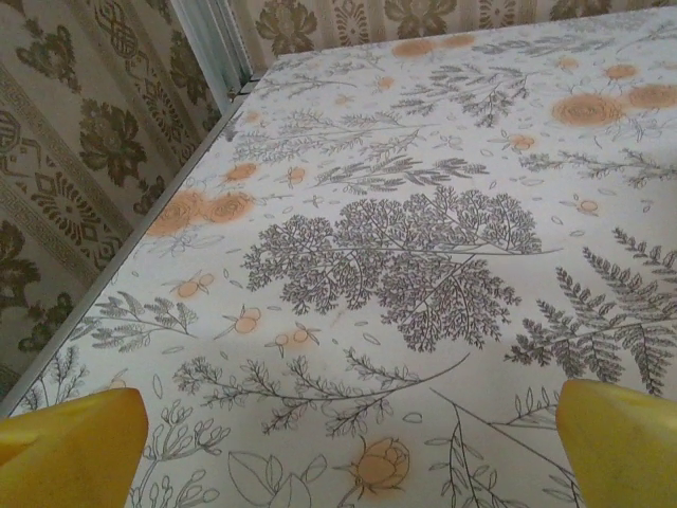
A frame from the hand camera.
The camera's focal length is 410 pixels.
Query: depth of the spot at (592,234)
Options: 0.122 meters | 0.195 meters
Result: 0.195 meters
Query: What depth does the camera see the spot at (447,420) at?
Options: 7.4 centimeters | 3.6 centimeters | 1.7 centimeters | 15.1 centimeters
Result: 15.1 centimeters
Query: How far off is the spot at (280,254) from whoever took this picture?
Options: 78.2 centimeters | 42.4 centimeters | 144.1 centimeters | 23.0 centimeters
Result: 23.0 centimeters
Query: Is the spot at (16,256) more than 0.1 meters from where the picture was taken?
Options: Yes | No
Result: Yes
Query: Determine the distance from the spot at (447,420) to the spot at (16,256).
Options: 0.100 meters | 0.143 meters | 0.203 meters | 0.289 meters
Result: 0.289 meters
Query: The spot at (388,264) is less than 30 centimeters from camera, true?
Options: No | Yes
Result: Yes
